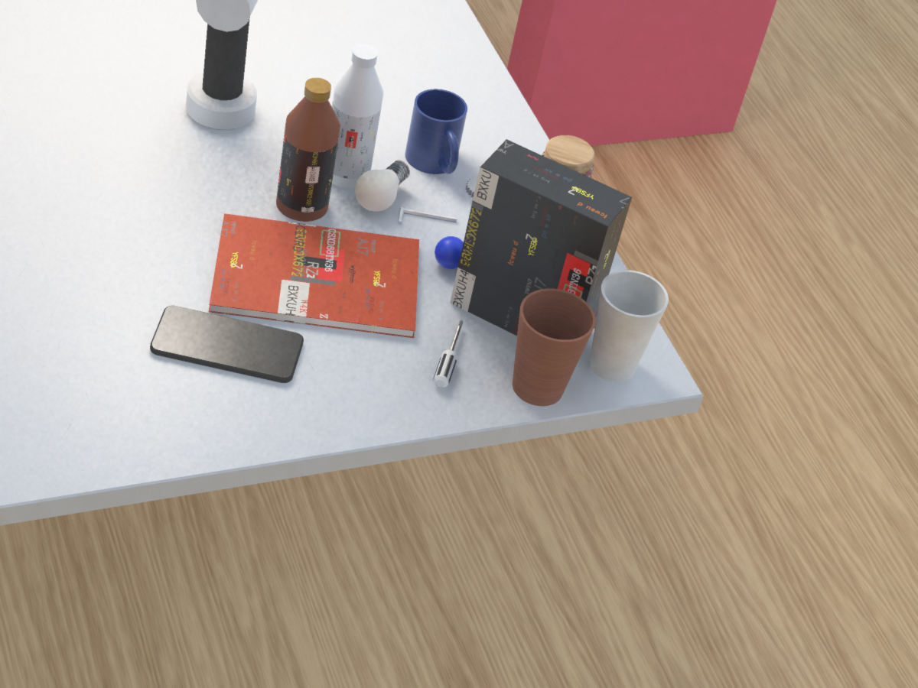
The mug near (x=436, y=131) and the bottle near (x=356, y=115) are 0.12 m apart.
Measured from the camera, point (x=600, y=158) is 3.54 m away.
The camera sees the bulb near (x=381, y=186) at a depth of 2.13 m.
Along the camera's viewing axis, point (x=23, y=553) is 2.62 m out.
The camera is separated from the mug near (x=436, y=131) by 2.19 m.
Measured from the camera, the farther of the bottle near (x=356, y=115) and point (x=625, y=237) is point (x=625, y=237).
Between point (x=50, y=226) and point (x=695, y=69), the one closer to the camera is point (x=50, y=226).
